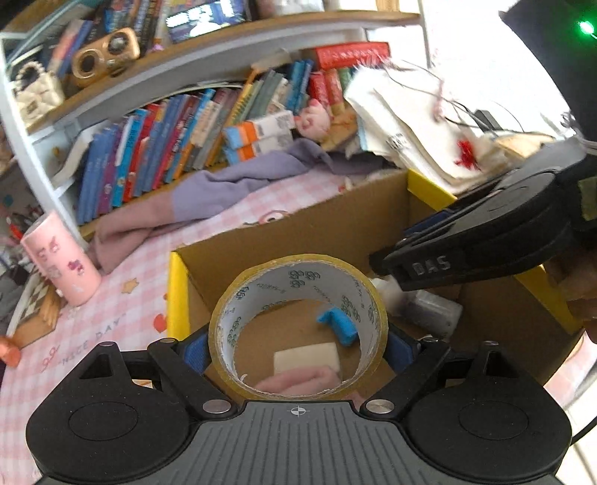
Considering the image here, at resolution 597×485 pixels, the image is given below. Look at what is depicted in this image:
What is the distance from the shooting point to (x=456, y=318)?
0.688ft

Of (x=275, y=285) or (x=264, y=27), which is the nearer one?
(x=275, y=285)

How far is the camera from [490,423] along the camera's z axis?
4.5 cm

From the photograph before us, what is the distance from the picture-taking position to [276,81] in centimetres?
51.4

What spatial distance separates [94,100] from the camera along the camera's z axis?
409 millimetres

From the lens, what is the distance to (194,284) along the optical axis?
0.779 ft

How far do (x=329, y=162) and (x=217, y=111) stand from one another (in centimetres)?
26.4

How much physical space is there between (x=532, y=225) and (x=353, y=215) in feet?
0.60

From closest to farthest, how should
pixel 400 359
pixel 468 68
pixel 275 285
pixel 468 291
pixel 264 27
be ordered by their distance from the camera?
pixel 400 359 → pixel 275 285 → pixel 468 291 → pixel 264 27 → pixel 468 68

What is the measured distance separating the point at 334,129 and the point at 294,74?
16.1cm

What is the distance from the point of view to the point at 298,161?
0.53 meters

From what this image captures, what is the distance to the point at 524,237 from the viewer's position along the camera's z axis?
7.3cm

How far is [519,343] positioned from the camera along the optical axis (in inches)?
6.06

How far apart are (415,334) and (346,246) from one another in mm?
106

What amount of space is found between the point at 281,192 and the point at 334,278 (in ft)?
1.22

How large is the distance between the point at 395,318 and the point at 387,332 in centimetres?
14.3

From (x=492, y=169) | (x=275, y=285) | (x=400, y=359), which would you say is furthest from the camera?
(x=492, y=169)

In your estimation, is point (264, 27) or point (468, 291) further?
point (264, 27)

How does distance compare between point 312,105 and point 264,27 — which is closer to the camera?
point 264,27

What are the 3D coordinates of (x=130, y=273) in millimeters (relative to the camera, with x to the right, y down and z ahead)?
(-284, 27, 405)

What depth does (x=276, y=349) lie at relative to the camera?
0.848ft

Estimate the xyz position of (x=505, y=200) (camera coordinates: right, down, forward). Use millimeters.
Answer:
(88, -24, 94)

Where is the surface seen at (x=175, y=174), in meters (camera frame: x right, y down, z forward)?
(-0.278, -0.185, 0.557)
